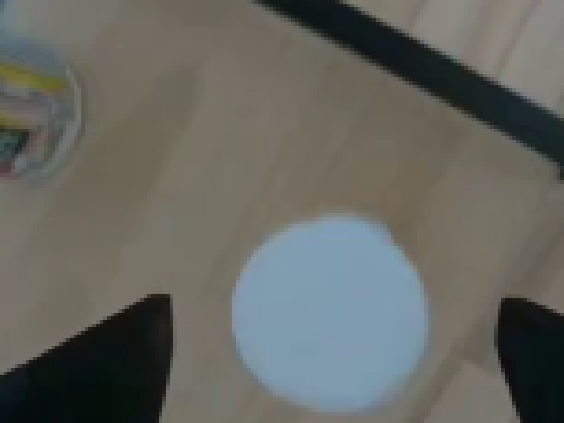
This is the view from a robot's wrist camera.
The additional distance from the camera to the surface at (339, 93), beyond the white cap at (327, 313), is 62 mm.
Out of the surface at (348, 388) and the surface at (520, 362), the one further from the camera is the surface at (348, 388).
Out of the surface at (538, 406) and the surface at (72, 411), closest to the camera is the surface at (72, 411).
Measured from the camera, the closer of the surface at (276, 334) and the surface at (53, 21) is the surface at (276, 334).
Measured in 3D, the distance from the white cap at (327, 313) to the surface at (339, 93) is 88 mm.
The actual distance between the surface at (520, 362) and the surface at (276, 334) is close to 54 mm.
